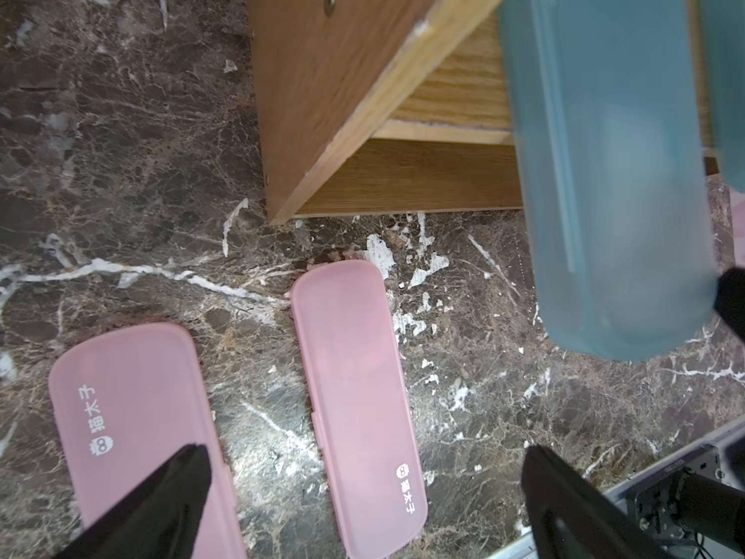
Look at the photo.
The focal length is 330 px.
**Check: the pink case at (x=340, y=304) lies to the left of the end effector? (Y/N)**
Y

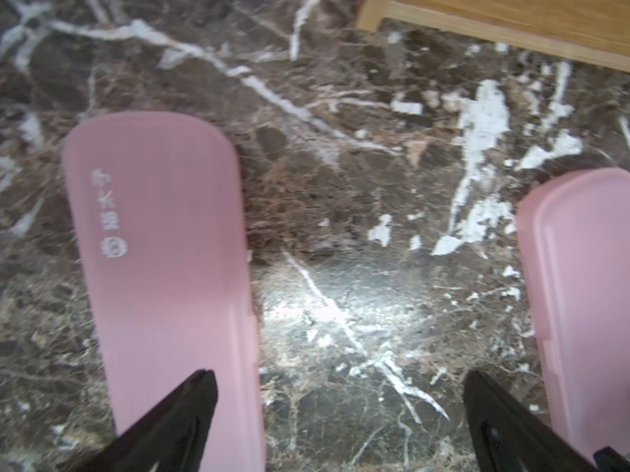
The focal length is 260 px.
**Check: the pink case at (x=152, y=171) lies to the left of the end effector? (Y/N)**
Y

